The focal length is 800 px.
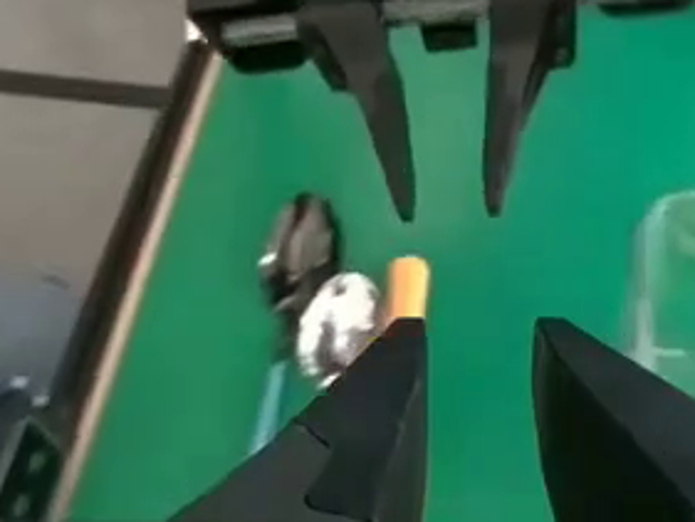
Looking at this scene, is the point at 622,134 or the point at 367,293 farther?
the point at 622,134

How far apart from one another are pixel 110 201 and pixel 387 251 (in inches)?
43.97

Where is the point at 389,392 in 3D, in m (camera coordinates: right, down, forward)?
(0.004, 0.013, 0.082)

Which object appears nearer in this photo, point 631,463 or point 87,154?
point 631,463

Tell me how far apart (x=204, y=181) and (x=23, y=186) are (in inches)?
44.76

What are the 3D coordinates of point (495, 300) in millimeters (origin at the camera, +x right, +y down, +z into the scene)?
(76, 20, 410)

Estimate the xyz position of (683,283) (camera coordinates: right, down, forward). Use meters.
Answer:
(0.176, 0.012, 0.408)

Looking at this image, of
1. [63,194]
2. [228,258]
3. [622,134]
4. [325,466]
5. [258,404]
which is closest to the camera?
[325,466]

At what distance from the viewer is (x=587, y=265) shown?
421 mm

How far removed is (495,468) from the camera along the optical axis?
14.15 inches

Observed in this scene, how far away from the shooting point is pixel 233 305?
1.359ft

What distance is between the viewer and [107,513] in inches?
13.96

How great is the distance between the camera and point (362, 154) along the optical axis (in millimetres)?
472

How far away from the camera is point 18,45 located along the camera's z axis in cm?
171.5

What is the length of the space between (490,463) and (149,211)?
0.743 ft

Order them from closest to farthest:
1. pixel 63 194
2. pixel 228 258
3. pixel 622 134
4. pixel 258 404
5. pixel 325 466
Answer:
1. pixel 325 466
2. pixel 258 404
3. pixel 228 258
4. pixel 622 134
5. pixel 63 194

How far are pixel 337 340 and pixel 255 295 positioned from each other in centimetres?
5.8

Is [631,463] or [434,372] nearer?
[631,463]

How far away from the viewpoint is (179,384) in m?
0.389

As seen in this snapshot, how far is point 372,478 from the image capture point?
0.065 meters

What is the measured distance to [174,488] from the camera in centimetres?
36.0

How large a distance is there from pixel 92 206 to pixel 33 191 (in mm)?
117

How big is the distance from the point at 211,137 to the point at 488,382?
221mm
